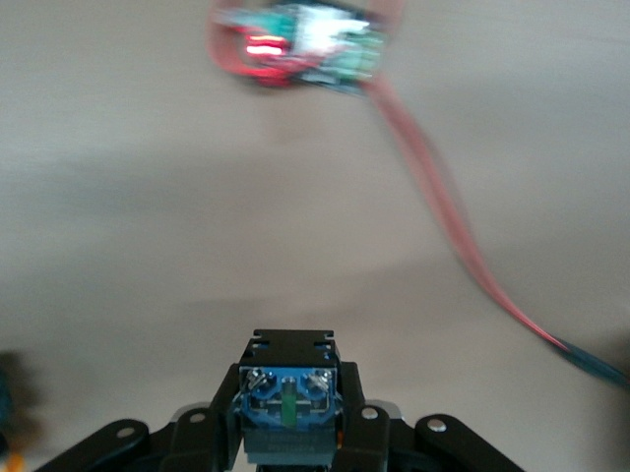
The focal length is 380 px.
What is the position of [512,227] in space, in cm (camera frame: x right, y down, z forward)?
(10.6, -0.7, 20.7)

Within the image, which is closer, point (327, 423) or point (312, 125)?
point (327, 423)

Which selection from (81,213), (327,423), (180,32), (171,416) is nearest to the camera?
(327,423)

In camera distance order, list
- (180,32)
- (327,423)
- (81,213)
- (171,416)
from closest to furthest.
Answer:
(327,423) → (180,32) → (81,213) → (171,416)

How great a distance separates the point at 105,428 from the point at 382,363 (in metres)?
0.157

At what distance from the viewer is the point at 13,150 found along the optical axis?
184 mm

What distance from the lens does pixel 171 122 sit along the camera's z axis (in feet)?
0.601

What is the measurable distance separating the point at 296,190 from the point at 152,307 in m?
0.104

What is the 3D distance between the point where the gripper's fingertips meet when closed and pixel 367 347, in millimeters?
72

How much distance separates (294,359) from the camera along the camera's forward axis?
13.3 cm

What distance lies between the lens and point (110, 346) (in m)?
0.217

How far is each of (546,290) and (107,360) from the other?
25.8 cm

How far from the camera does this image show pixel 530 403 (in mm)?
243

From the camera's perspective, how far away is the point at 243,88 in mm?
180

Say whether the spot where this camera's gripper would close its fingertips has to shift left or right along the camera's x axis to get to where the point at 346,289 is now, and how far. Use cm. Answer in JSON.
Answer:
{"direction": "right", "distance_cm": 2.6}

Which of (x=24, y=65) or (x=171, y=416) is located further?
(x=171, y=416)

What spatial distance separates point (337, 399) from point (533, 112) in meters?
0.167

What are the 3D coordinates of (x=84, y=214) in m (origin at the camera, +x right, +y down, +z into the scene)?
(-0.120, -0.013, 0.194)

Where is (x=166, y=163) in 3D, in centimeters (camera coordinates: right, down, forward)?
(-7.5, -3.8, 18.9)

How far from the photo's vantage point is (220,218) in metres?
0.198

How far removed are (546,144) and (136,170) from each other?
20.9 centimetres

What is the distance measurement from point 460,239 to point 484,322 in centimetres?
5.5

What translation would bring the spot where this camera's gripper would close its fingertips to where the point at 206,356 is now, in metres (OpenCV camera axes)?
(-0.055, 0.006, 0.058)

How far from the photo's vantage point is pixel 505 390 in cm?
23.9

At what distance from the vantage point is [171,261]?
0.204 metres

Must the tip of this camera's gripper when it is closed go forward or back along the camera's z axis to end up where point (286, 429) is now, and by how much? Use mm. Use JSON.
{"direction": "back", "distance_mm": 35}
